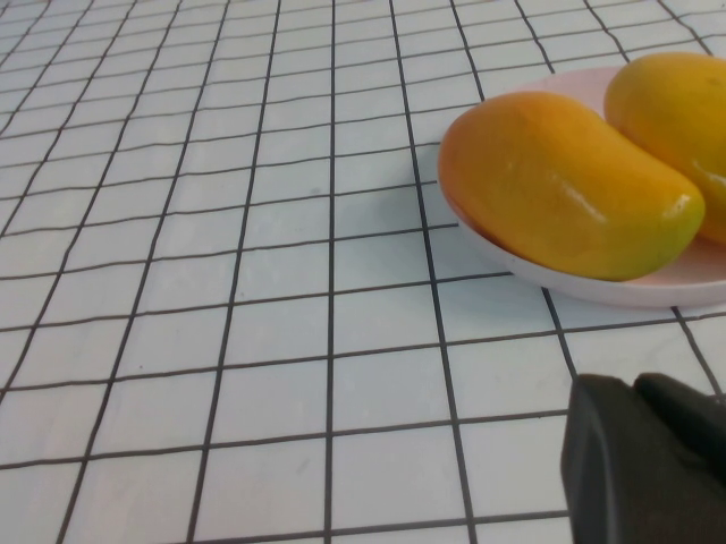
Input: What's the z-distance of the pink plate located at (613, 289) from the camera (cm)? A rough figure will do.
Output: 28 cm
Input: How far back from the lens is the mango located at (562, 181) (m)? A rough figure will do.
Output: 0.28 m
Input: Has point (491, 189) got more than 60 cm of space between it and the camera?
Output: no
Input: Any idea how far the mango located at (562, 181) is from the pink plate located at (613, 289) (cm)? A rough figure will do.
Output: 5 cm
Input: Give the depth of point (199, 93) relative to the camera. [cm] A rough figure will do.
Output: 52 cm
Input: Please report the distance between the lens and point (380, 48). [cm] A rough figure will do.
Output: 53 cm
